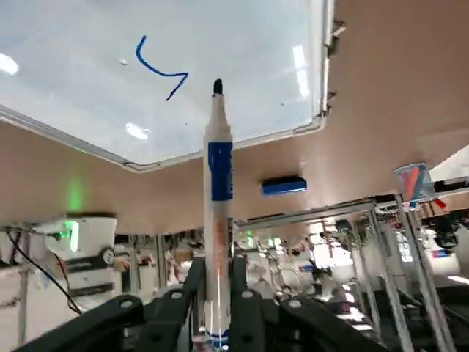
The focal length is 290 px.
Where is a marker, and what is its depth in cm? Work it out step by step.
Location: (218, 138)
Edges: (204, 214), (229, 214)
Size in the image = 229 - 204 = 25 px
True size ≈ 1.2 cm
Distance from the camera = focal length · true size / size in the image = 290 · 1.2 / 25 = 13.9 cm
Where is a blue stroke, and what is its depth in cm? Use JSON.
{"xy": [185, 75], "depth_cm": 25.1}
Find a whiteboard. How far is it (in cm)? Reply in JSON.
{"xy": [127, 103], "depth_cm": 28.0}
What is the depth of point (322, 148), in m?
0.53
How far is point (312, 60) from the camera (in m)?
0.25
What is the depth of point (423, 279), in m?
1.10
